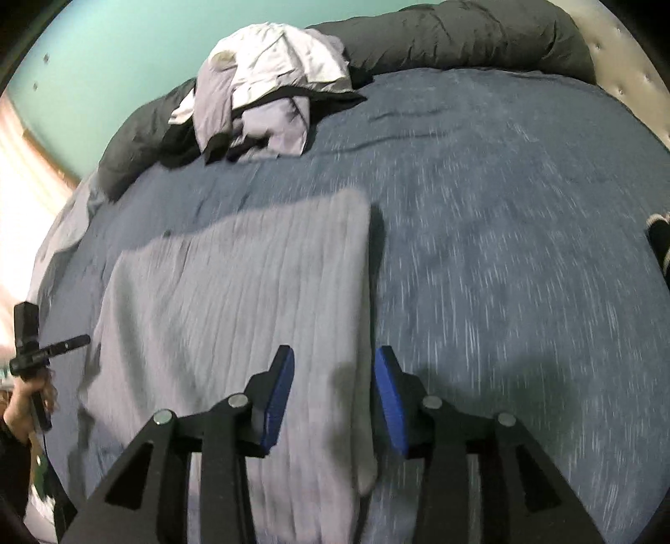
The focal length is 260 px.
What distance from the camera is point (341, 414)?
144mm

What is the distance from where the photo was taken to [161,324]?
0.798 feet

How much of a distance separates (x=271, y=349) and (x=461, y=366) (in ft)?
0.46

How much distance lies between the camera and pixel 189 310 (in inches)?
9.34

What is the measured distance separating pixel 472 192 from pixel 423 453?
0.812ft

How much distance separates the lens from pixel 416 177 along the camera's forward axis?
0.850 feet

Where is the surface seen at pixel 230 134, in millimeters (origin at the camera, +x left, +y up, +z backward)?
(212, 305, -421)

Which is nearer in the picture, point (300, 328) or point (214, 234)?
point (300, 328)

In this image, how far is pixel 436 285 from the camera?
0.19m

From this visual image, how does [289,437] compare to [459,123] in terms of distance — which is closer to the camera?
[289,437]

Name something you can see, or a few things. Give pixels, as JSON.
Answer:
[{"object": "dark grey rolled duvet", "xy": [460, 37]}]

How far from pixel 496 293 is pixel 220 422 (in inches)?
7.77

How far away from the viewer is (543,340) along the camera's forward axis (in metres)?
0.14

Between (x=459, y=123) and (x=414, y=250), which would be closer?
(x=414, y=250)

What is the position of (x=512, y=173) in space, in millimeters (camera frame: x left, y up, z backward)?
(-202, 127, -221)

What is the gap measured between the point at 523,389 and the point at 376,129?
379 millimetres

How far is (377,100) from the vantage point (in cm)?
39.7

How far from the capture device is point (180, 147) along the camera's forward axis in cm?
51.9
